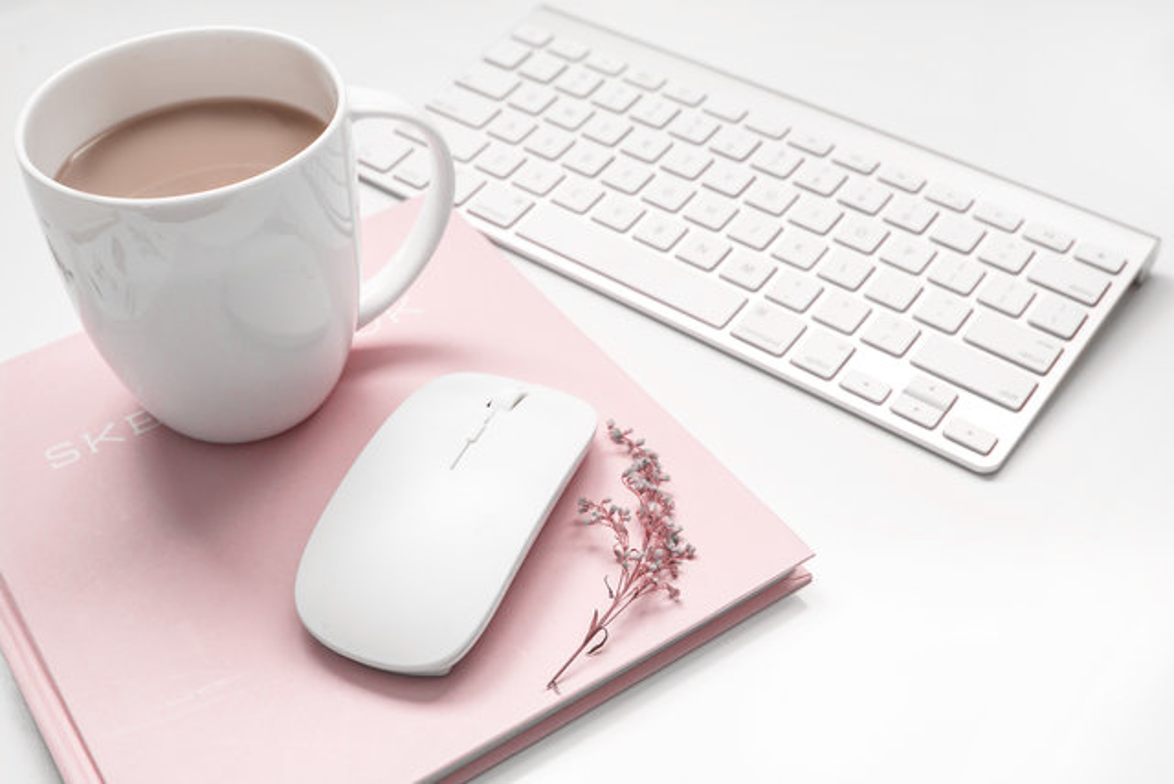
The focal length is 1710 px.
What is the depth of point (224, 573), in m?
0.466
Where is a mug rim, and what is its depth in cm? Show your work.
Pixel: (184, 195)
Endpoints: (15, 140), (345, 92)
Apparent size = √((345 − 15)² + (140 − 92)²) = 333 px
Real size ≈ 8.8 cm
Distance from the camera = focal length × real size / apparent size = 1710 × 8.8 / 333 = 45.2 cm
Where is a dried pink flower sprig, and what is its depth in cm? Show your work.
Pixel: (652, 544)
Endpoints: (556, 689), (653, 452)
Apparent size = √((653 − 556)² + (689 − 452)²) = 256 px
Real size ≈ 7.0 cm
Distance from the camera = focal length × real size / apparent size = 1710 × 7.0 / 256 = 46.8 cm
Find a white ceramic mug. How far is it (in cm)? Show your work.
Pixel: (230, 248)
Endpoints: (134, 43), (303, 417)
Apparent size = √((303 − 134)² + (417 − 43)²) = 410 px
Real size ≈ 11.0 cm
Distance from the camera = focal length × real size / apparent size = 1710 × 11.0 / 410 = 45.9 cm
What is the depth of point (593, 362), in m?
0.524
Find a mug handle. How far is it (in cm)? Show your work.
Pixel: (431, 202)
Endpoints: (398, 298), (406, 101)
Apparent size = √((406 − 398)² + (298 − 101)²) = 197 px
Real size ≈ 5.9 cm
Distance from the camera = focal length × real size / apparent size = 1710 × 5.9 / 197 = 51.2 cm
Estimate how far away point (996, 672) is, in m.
0.459
